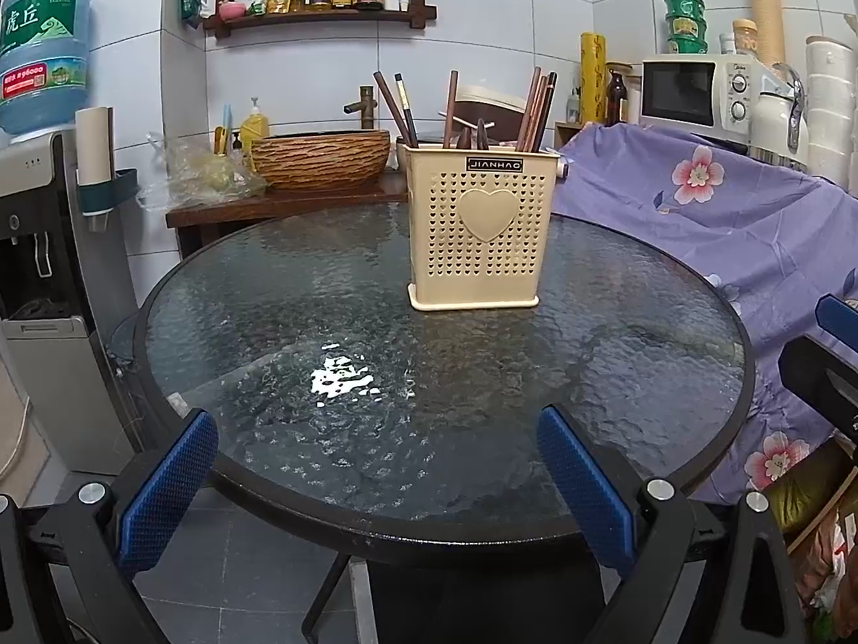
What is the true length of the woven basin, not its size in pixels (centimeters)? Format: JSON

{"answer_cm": 35}

